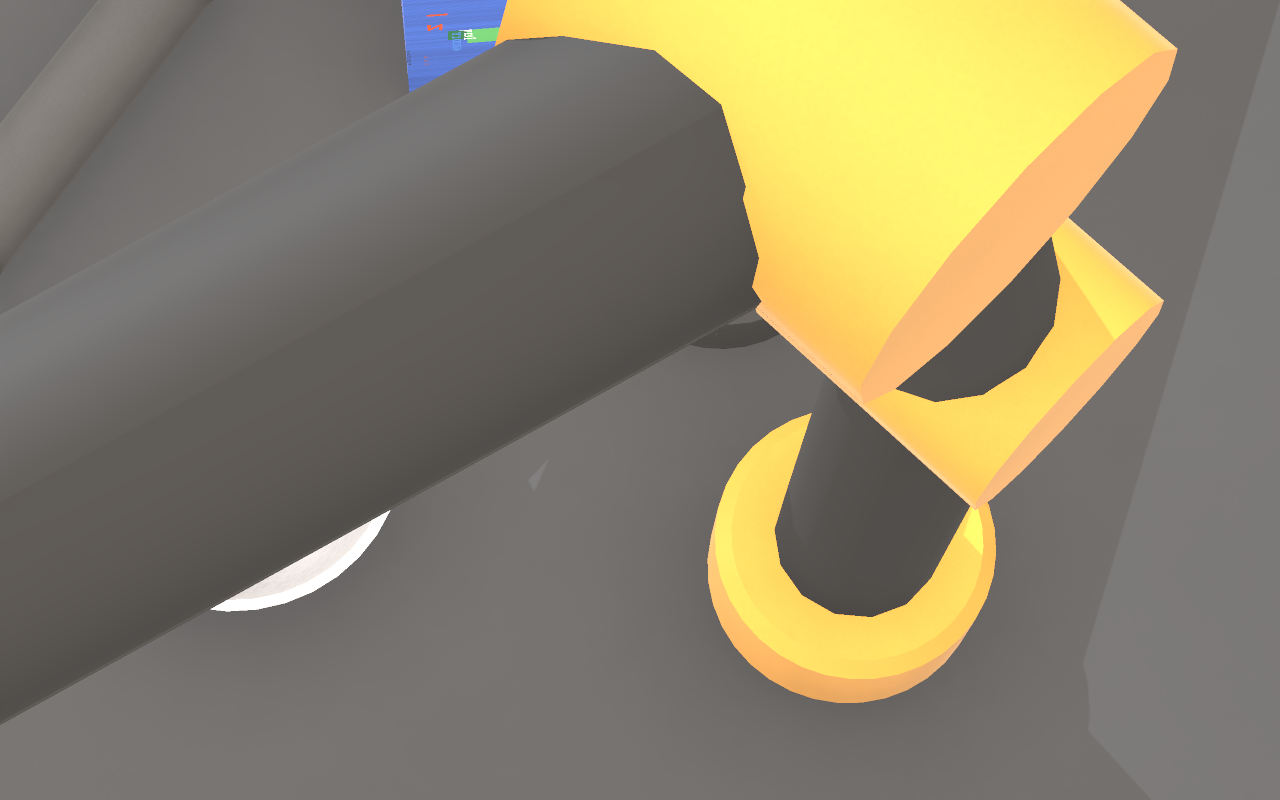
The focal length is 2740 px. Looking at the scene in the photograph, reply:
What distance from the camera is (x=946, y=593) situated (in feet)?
2.31

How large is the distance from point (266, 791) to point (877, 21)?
45.2cm

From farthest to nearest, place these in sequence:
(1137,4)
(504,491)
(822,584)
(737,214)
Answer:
(1137,4) > (504,491) > (822,584) > (737,214)

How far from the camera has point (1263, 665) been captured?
0.74m

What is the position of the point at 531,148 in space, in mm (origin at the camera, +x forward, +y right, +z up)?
(312, -12, 29)

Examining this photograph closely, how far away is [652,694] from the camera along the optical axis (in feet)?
2.39

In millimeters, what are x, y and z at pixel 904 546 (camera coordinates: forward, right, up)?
(641, 62, -34)

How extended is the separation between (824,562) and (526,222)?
14.55 inches

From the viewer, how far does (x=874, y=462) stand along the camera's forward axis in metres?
0.59

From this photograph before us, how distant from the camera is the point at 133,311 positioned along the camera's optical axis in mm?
312

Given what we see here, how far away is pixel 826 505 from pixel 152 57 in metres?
0.25

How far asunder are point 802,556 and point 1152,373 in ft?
0.46

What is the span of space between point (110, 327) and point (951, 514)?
34.4cm

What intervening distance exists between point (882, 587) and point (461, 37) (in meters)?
0.20

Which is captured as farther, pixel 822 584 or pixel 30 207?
pixel 30 207

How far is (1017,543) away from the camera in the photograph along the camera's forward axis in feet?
2.45

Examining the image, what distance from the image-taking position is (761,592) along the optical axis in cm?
70.3

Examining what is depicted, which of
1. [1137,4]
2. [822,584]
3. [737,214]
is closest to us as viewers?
[737,214]

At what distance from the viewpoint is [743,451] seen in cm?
75.2

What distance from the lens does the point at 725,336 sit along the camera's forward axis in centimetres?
75.3

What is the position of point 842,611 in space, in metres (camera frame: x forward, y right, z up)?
(0.699, 0.052, -0.054)

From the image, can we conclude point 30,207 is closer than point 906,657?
No

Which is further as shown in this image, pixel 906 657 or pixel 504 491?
pixel 504 491
